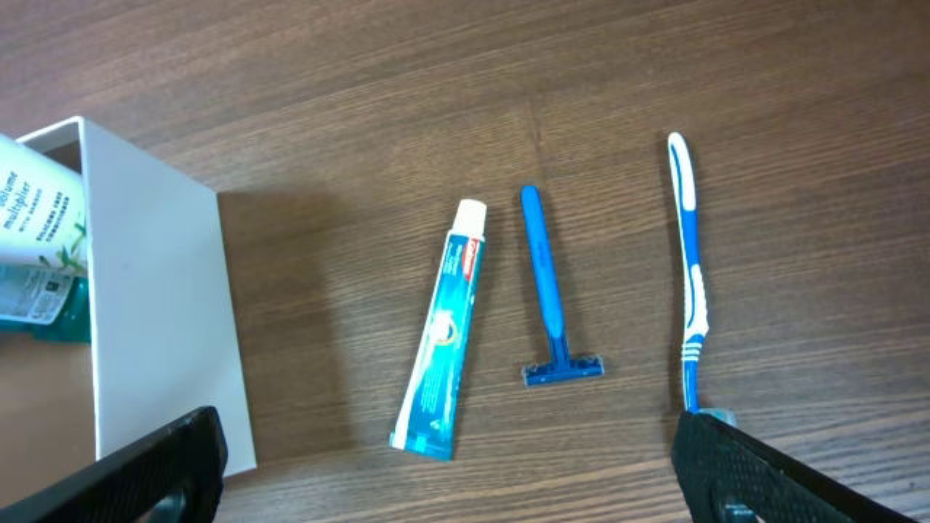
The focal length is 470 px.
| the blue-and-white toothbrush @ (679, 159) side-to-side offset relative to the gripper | right: 12 centimetres |
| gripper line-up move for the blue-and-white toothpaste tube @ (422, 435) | left: 2 centimetres, down: 12 centimetres |
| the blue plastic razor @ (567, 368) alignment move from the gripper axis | right: 6 centimetres, down: 8 centimetres |
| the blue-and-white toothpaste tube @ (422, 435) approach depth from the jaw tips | 12 centimetres |
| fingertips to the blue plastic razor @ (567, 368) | 16 centimetres |
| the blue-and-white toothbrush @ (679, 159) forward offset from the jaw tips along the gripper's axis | 20 centimetres |
